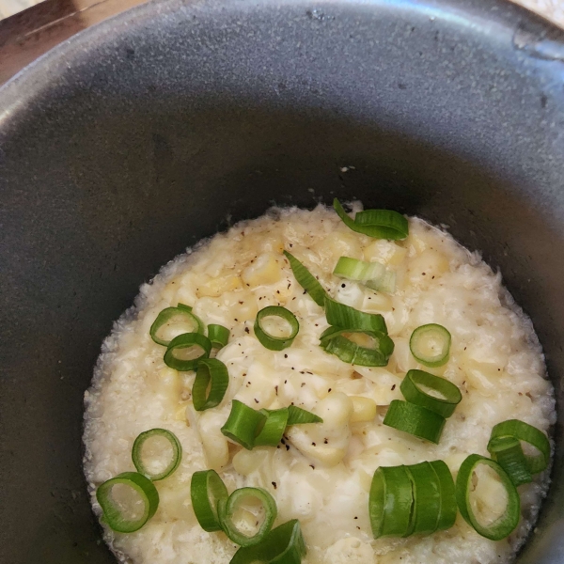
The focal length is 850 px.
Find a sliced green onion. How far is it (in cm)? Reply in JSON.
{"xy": [466, 505], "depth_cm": 15.5}
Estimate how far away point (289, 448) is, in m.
0.168
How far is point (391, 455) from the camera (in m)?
0.165
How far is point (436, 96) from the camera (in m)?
0.168
